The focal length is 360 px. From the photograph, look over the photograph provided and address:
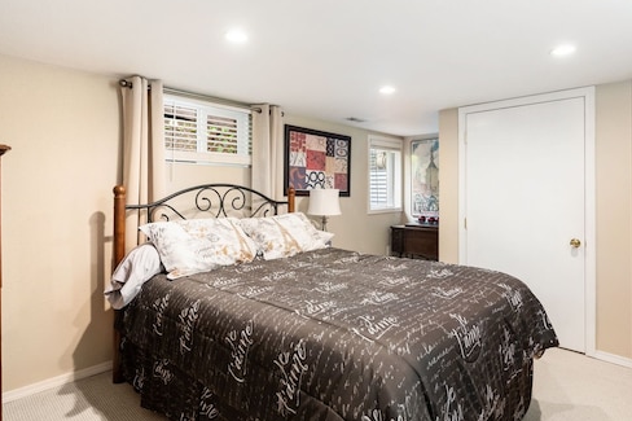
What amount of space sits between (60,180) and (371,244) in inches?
146

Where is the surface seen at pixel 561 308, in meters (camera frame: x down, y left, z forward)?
(0.86, -2.16, 3.17)

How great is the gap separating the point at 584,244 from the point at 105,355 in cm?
398

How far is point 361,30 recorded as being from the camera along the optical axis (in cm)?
193

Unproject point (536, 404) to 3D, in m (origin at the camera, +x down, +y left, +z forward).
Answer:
(1.24, -1.42, 2.34)

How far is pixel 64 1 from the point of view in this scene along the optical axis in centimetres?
167

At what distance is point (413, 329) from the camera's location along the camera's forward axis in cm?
143

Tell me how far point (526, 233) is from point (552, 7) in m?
2.21

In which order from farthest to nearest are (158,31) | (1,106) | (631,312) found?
(631,312) > (1,106) > (158,31)

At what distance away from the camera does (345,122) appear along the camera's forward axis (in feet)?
15.0

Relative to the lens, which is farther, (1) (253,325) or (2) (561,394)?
(2) (561,394)

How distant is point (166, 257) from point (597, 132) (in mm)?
3467

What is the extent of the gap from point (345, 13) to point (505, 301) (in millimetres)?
1715

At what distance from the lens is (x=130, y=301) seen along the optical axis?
239 cm

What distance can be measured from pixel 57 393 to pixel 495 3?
139 inches

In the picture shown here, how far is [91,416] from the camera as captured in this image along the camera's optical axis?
2.27m

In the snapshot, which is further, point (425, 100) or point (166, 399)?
point (425, 100)

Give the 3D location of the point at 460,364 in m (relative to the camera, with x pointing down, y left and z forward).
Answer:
(0.61, -0.57, 1.45)

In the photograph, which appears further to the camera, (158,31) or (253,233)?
(253,233)

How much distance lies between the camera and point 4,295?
241 centimetres

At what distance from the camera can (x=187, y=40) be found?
210 cm

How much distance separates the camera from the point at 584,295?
3040mm

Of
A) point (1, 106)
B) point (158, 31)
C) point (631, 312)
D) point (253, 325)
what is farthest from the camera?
point (631, 312)
